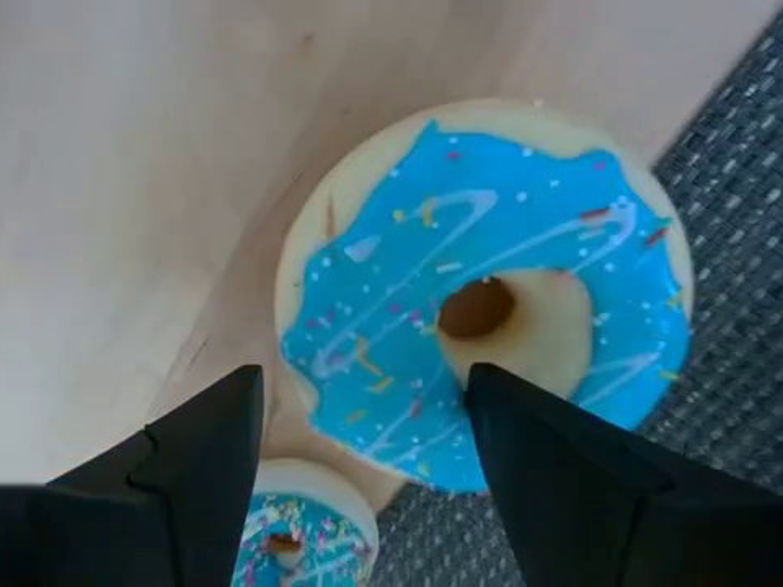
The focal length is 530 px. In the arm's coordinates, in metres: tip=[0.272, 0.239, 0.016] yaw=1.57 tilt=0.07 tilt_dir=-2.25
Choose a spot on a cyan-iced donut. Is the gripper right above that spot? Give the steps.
Cyan-iced donut: at (490, 310)
Where the gripper would land: (370, 391)
Offset right in the image ≈ 0.027 m
Offset up in the image ≈ 0.012 m
Image right, in the arm's axes = (cos(yaw), sin(yaw)) = (cos(1.57), sin(1.57)) = (0.001, 1.000)
Image up, in the arm's axes = (-sin(yaw), cos(yaw)) = (-1.000, 0.001)
Move = offset right · image right + offset up · image up = 0.027 · (0.001, 1.000) + 0.012 · (-1.000, 0.001) = (-0.012, 0.027) m
New position = tip + move = (0.272, 0.239) + (-0.012, 0.027) = (0.260, 0.266) m
Distance to move = √((-0.012)² + 0.027²) = 0.030 m
Lined up (within 0.02 m)? 0.030 ≥ 0.02, so no
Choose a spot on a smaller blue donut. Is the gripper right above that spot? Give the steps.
Smaller blue donut: at (294, 535)
Where the gripper would land: (370, 391)
Offset right in the image ≈ -0.017 m
Offset up in the image ≈ -0.045 m
Image right, in the arm's axes = (cos(yaw), sin(yaw)) = (cos(1.57), sin(1.57)) = (0.001, 1.000)
Image up, in the arm's axes = (-sin(yaw), cos(yaw)) = (-1.000, 0.001)
Move = offset right · image right + offset up · image up = -0.017 · (0.001, 1.000) + (-0.045) · (-1.000, 0.001) = (0.045, -0.017) m
New position = tip + move = (0.272, 0.239) + (0.045, -0.017) = (0.317, 0.222) m
Distance to move = √(0.045² + (-0.017)²) = 0.048 m
Lined up (within 0.02 m)? 0.048 ≥ 0.02, so no
